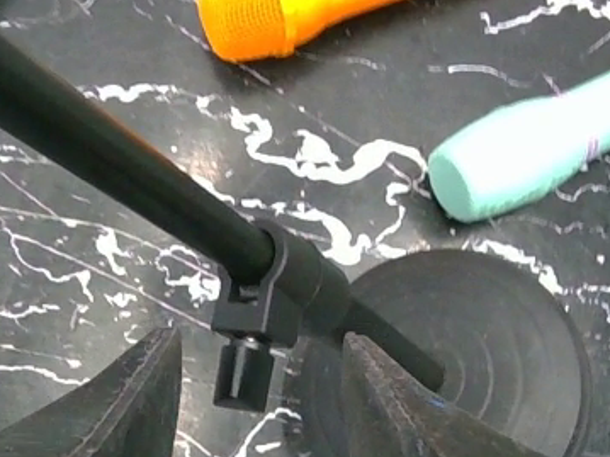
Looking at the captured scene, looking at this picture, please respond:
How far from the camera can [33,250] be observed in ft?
0.992

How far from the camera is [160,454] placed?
12.4 centimetres

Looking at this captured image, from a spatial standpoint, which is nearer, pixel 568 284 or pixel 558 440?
pixel 558 440

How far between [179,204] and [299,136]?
21.2cm

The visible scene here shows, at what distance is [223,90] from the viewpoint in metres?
0.334

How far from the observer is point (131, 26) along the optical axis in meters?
0.339

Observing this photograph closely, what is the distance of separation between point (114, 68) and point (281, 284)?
0.733 feet

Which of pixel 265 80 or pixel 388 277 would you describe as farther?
pixel 265 80

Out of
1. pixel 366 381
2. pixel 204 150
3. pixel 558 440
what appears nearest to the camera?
pixel 366 381

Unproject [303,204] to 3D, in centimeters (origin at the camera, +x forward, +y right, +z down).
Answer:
(32.3, -0.1, -1.1)

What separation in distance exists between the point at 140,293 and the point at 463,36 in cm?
21.2

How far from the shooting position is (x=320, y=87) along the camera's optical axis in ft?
1.118

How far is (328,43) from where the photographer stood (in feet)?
1.142

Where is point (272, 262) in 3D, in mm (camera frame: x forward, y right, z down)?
(148, -7, 8)

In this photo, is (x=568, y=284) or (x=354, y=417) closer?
(x=354, y=417)

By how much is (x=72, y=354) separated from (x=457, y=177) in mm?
189

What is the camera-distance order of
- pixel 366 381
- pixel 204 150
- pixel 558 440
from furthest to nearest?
1. pixel 204 150
2. pixel 558 440
3. pixel 366 381

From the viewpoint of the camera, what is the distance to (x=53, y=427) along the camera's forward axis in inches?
3.41

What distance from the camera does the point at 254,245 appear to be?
145 mm

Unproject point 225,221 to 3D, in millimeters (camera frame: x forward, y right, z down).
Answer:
(136, -16, -1)

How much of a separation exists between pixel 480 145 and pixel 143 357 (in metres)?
0.215

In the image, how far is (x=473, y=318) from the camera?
1.006ft
